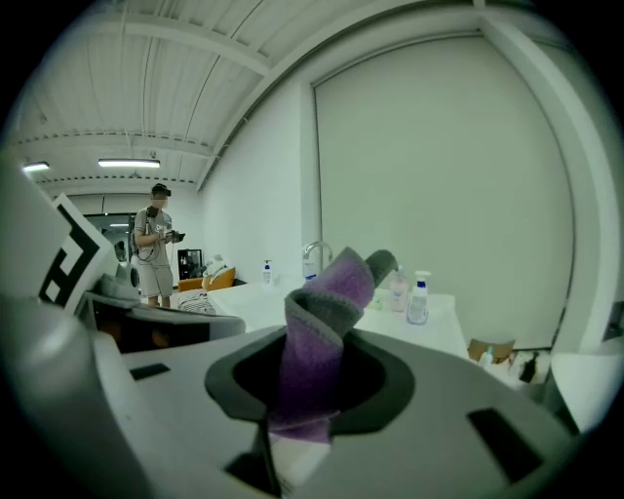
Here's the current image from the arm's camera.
How far from the camera would you say the spot at (389,226) is?
A. 399 millimetres
B. 218 millimetres
C. 729 millimetres
C
Would the spot at (219,215) be farther from the viewpoint than the spot at (430,183)?
A. Yes
B. No
A
What's the distance from my viewpoint to the spot at (346,317)?
A. 51 millimetres
B. 30 millimetres
C. 18 millimetres
D. 85 millimetres
D
what is distance of the spot at (276,139) to the camera
A. 665 millimetres
B. 1042 millimetres
C. 1634 millimetres
D. 2562 millimetres
B
